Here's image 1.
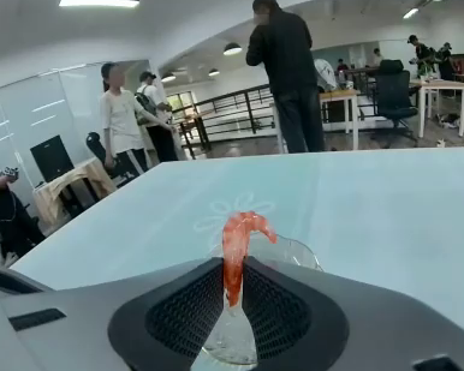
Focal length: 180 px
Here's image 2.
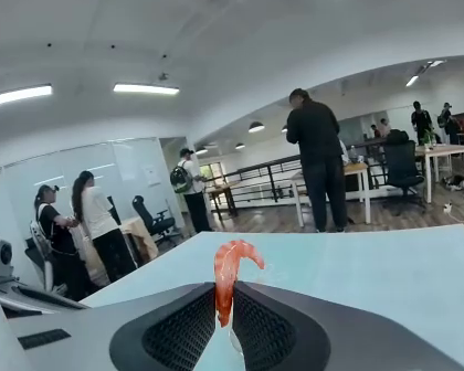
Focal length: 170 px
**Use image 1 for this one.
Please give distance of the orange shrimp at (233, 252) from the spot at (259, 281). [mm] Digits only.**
24

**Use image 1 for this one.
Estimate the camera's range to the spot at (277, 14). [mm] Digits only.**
1070

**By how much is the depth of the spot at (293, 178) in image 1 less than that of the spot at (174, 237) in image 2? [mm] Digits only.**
2630

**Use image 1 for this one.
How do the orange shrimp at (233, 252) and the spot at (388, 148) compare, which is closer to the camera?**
orange shrimp at (233, 252)

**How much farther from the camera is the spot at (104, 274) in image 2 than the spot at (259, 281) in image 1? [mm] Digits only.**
2011

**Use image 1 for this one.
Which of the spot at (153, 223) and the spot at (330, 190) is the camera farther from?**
spot at (153, 223)

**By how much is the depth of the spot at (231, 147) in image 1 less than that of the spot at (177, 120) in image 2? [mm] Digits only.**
831

